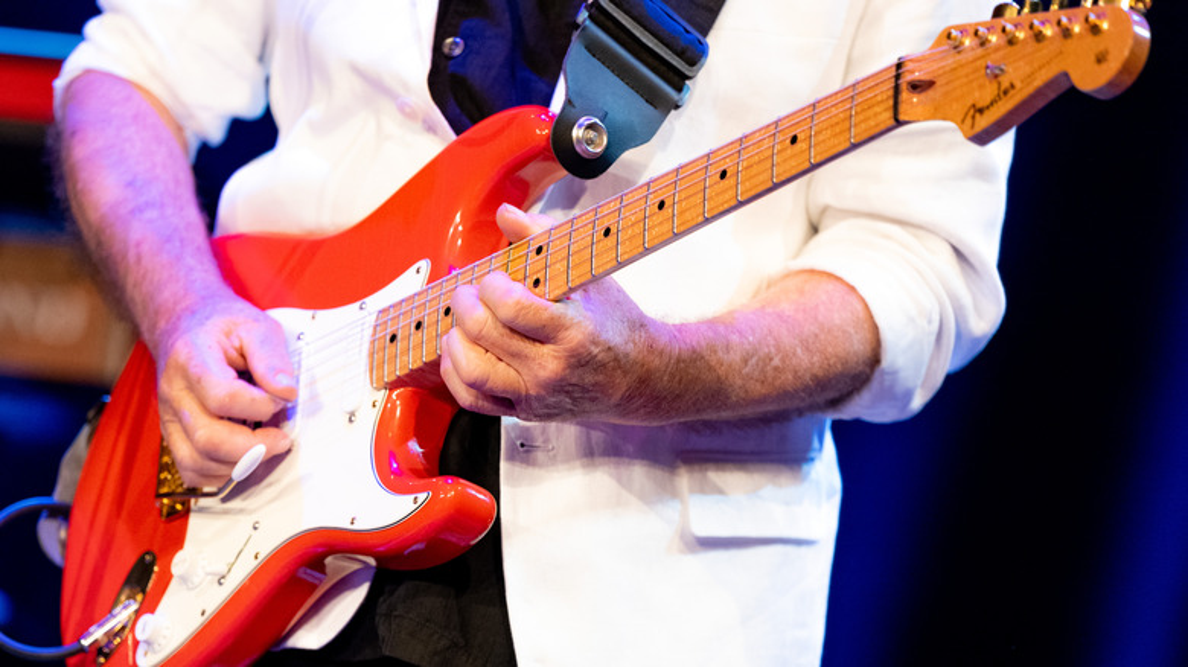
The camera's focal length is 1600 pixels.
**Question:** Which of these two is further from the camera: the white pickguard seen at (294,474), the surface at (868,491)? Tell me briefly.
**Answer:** The surface at (868,491) is deeper.

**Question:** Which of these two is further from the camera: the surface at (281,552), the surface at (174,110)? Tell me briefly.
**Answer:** The surface at (174,110) is deeper.

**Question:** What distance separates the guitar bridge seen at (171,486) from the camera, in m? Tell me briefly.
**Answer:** I'd estimate 1.20m.

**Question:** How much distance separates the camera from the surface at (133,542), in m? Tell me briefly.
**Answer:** Somewhere near 1.22m.

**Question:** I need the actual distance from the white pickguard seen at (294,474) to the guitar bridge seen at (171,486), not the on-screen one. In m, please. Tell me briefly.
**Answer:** I'd say 0.13m.

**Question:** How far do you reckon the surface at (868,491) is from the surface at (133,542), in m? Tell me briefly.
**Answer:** ~0.73m

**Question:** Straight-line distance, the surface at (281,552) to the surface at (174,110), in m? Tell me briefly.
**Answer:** Estimated: 0.48m.

